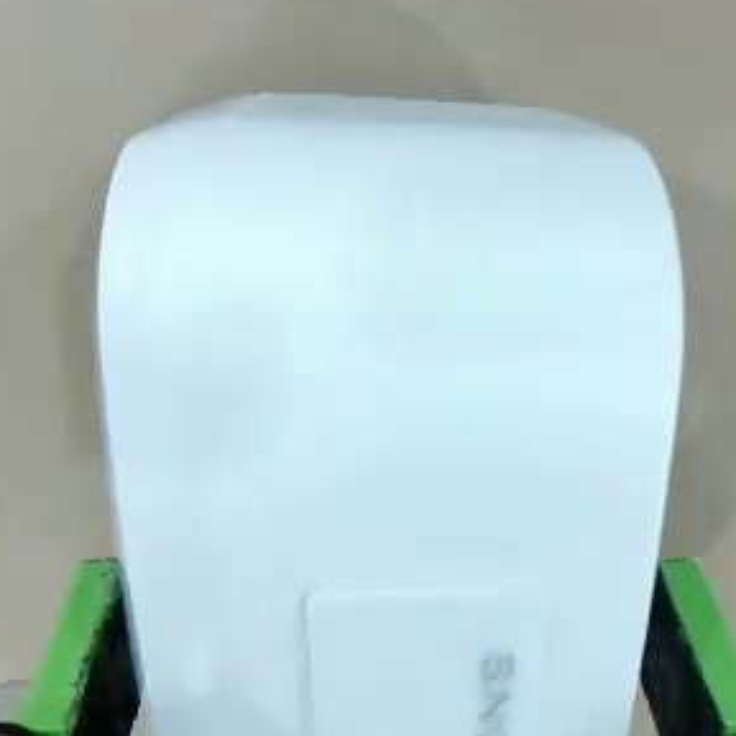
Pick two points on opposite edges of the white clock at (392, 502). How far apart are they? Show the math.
Real size ≈ 5.2 cm
Opposite edges: (114, 513), (666, 492)
Size in the image = √((666 − 114)² + (513 − 492)²) = 552 px
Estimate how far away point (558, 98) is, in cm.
13.0
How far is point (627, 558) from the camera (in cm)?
8.9
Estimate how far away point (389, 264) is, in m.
0.077
